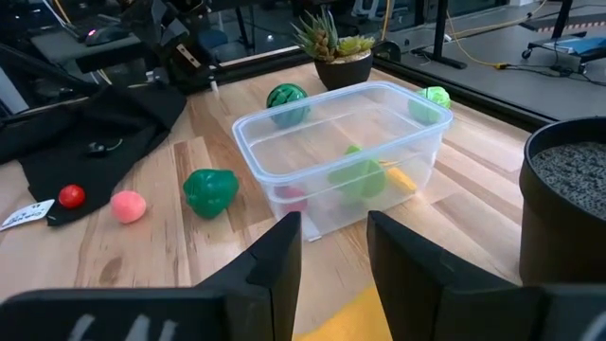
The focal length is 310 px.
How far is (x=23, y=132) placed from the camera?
49.5cm

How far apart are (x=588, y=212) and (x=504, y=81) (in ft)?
9.172

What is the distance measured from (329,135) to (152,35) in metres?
0.286

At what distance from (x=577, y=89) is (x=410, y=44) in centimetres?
146.2

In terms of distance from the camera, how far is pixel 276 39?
3.223 m

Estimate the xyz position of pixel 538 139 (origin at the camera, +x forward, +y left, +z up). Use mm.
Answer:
(200, -151, 21)

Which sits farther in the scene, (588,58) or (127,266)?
(588,58)

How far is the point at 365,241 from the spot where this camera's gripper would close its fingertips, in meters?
0.168

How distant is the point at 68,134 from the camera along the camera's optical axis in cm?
49.9

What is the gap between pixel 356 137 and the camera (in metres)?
0.373

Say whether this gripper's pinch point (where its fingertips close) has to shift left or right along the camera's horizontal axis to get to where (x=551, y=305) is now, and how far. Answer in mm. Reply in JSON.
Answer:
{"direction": "right", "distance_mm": 18}

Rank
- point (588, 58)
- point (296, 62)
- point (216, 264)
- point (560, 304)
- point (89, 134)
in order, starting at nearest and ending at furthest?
point (560, 304), point (216, 264), point (89, 134), point (296, 62), point (588, 58)

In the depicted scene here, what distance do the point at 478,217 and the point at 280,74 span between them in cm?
52.4

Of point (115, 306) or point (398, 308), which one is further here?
point (398, 308)

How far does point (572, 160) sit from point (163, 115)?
1.642ft

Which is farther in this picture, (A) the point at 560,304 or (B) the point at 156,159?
(B) the point at 156,159

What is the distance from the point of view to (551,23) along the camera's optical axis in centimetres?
305.4

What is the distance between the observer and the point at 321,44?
1.673 ft

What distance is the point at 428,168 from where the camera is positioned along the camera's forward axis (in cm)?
28.0

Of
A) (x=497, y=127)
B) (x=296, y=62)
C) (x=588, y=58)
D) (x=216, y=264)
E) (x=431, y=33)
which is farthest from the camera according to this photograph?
(x=431, y=33)

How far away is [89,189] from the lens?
0.370 m

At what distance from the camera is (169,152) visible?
44.2cm

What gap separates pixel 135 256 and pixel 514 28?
168.95 inches

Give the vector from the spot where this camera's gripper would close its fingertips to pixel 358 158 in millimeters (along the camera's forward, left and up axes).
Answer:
(113, -26, 28)

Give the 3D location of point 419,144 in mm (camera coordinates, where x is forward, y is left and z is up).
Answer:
(251, -92, 22)

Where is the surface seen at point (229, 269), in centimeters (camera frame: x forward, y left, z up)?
(6.6, 1.6, -2.1)

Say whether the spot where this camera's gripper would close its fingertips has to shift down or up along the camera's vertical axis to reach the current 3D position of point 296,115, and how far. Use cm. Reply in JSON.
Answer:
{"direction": "up", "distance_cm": 7.7}
